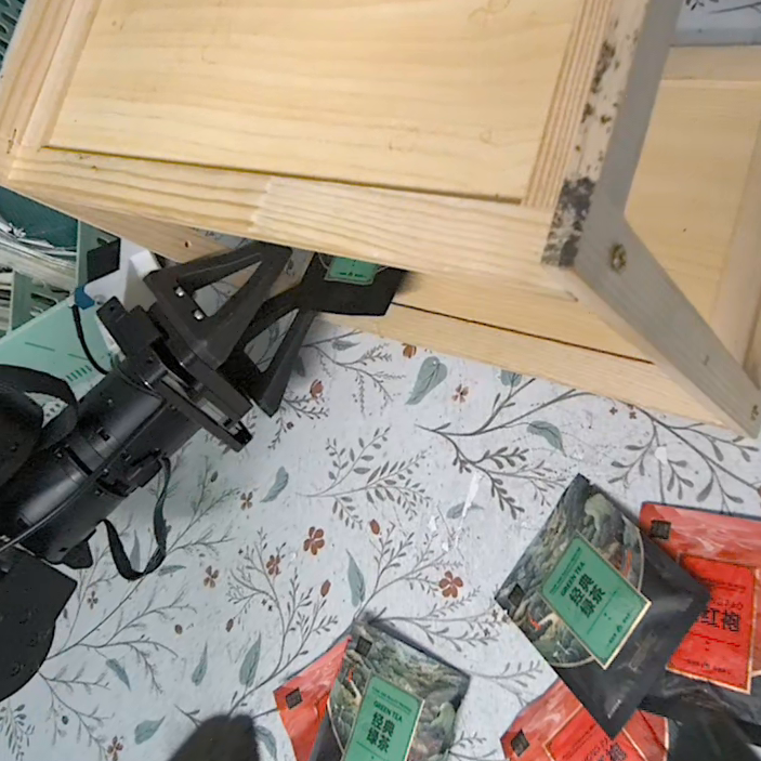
width of the black foil green-label tea bag at (600,593) in scene (cm)	9
